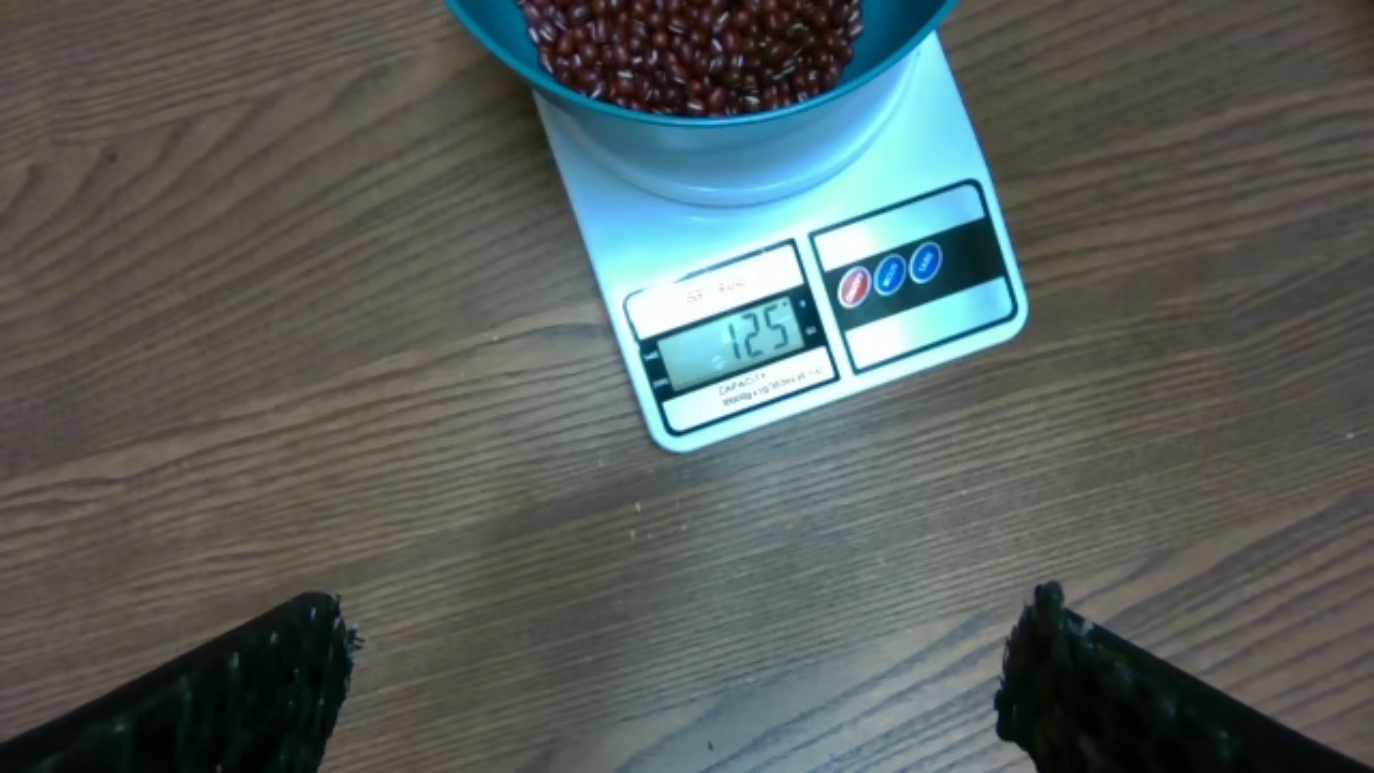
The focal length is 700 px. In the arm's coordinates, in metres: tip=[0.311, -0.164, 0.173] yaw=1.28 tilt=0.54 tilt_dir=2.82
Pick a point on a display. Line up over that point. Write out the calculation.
Display: pixel (752, 336)
Going straight down, the gripper lands at: (679, 515)
Error right in the picture ≈ 0.026 m
Error up in the picture ≈ 0.068 m
Picture right, in the arm's axes = (cos(yaw), sin(yaw)) = (cos(1.28), sin(1.28)) = (0.287, 0.958)
Picture up, in the arm's axes = (-sin(yaw), cos(yaw)) = (-0.958, 0.287)
Move = error right × picture right + error up × picture up = 0.026 × (0.287, 0.958) + 0.068 × (-0.958, 0.287) = (-0.058, 0.044) m
New position = tip + move = (0.311, -0.164) + (-0.058, 0.044) = (0.253, -0.120) m
Length of the move = √((-0.058)² + 0.044²) = 0.073 m
Lined up before the move (within 0.02 m)? 0.073 ≥ 0.02, so no
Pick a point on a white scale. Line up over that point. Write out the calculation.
White scale: pixel (812, 293)
Going straight down, the gripper lands at: (679, 515)
Error right in the picture ≈ 0.049 m
Error up in the picture ≈ 0.085 m
Picture right, in the arm's axes = (cos(yaw), sin(yaw)) = (cos(1.28), sin(1.28)) = (0.287, 0.958)
Picture up, in the arm's axes = (-sin(yaw), cos(yaw)) = (-0.958, 0.287)
Move = error right × picture right + error up × picture up = 0.049 × (0.287, 0.958) + 0.085 × (-0.958, 0.287) = (-0.067, 0.071) m
New position = tip + move = (0.311, -0.164) + (-0.067, 0.071) = (0.244, -0.093) m
Length of the move = √((-0.067)² + 0.071²) = 0.098 m
Lined up before the move (within 0.02 m)? 0.098 ≥ 0.02, so no
